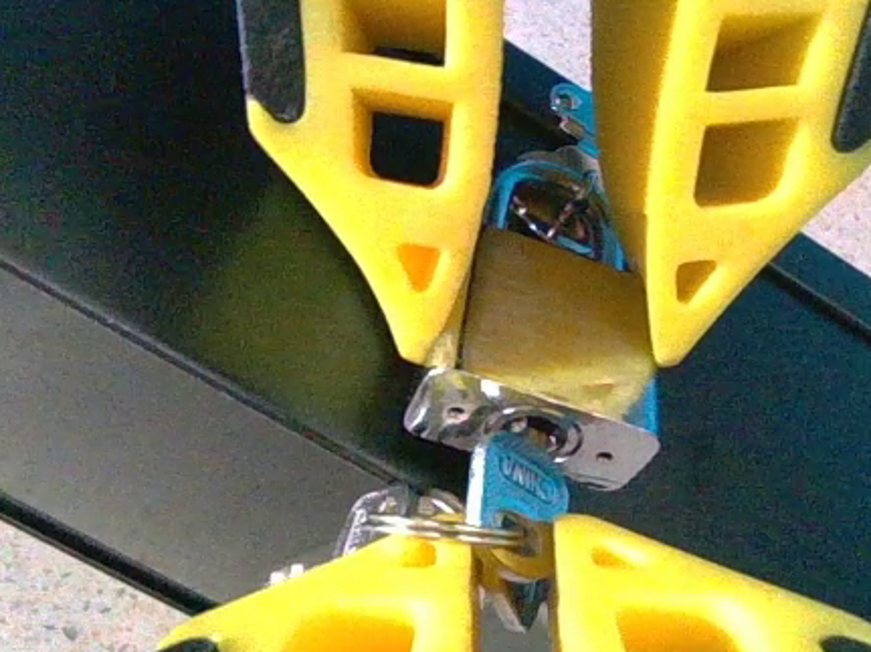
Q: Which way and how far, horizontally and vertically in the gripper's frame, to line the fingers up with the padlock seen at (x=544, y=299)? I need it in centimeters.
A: 0.4 to the right and 2.3 up
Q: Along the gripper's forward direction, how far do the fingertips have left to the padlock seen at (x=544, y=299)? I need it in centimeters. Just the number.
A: 2.0
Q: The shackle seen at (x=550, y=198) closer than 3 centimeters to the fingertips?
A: no
